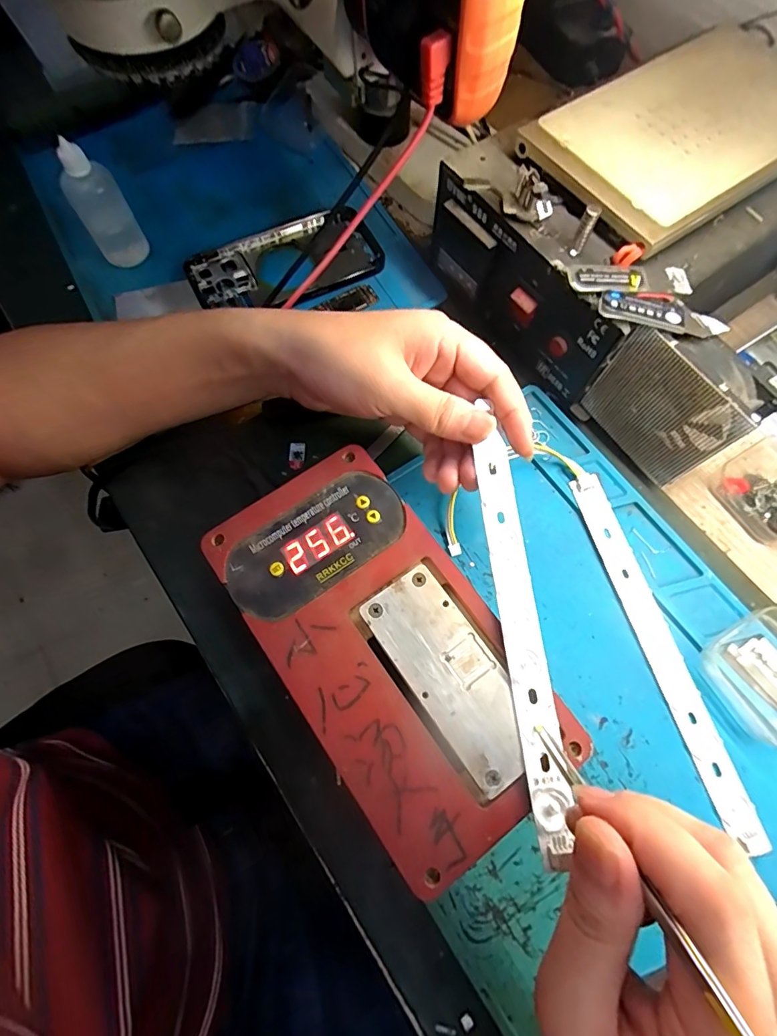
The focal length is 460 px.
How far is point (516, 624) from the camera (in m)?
0.214
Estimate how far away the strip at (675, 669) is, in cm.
27.3
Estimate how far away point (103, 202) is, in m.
0.325
